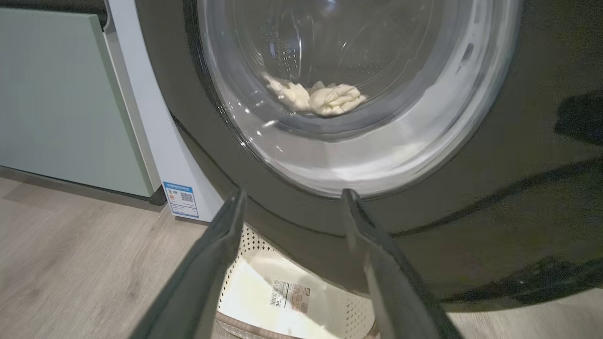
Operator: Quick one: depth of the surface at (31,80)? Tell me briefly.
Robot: That's 388 mm.
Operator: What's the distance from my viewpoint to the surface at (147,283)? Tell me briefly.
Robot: About 519 mm from the camera.
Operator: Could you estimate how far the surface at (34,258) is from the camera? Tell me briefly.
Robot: Approximately 522 mm.
